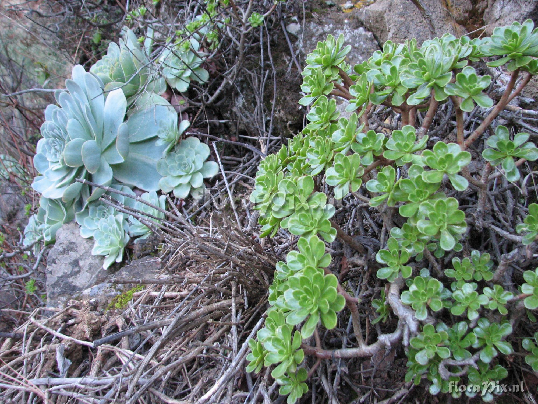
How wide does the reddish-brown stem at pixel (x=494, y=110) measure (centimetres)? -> 1.0 centimetres
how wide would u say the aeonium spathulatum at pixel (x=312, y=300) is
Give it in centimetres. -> 7.7 centimetres
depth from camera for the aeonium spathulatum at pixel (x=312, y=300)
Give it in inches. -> 21.4 inches
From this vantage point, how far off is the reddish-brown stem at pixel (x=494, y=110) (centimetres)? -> 59.4 centimetres
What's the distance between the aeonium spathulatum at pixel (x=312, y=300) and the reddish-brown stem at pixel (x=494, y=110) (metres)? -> 0.364 metres
